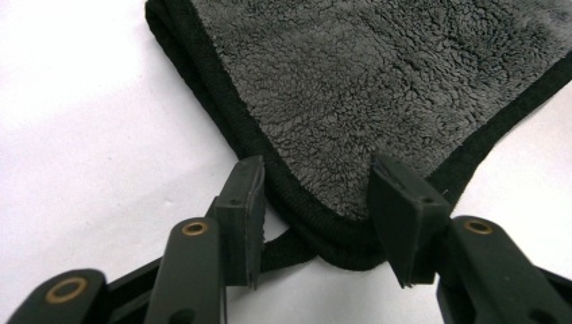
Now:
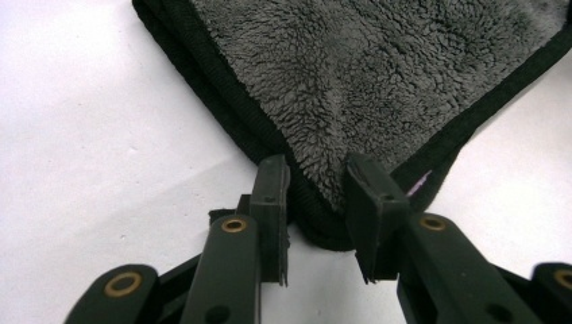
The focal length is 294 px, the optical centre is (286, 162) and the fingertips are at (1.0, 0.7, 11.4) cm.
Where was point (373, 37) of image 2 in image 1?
[387, 54]
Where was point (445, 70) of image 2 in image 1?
[461, 87]
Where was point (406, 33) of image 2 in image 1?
[420, 49]
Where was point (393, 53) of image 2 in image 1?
[407, 70]
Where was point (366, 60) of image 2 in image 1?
[381, 77]
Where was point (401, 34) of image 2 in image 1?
[414, 50]
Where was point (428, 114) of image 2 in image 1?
[447, 129]
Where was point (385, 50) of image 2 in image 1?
[398, 68]
